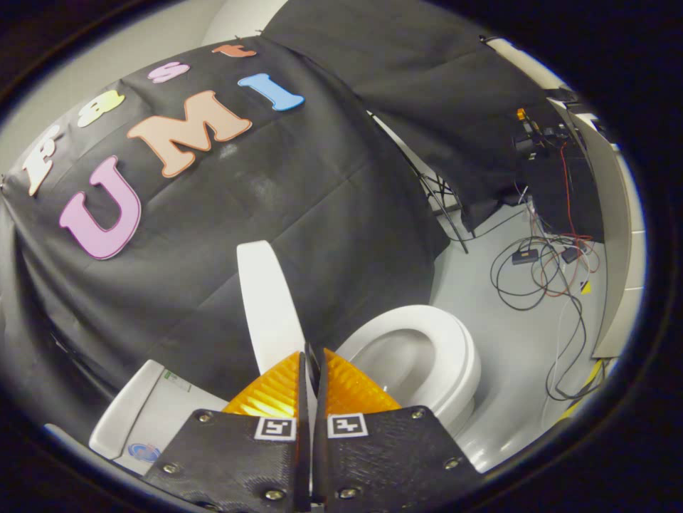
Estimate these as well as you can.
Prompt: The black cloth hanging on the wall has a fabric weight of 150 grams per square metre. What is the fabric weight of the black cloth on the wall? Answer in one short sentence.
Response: The black cloth has a fabric weight of 150 grams per square metre.

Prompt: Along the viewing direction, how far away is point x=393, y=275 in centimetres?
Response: 88.5 cm

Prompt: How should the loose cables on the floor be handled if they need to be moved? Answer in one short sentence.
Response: Gather them gently without pulling on their connections.

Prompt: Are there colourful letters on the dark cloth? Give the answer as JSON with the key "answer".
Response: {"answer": "yes"}

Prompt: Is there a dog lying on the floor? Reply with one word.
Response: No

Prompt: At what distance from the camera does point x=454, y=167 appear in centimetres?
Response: 106.2 cm

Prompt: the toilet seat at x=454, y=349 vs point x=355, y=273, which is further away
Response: Point x=355, y=273

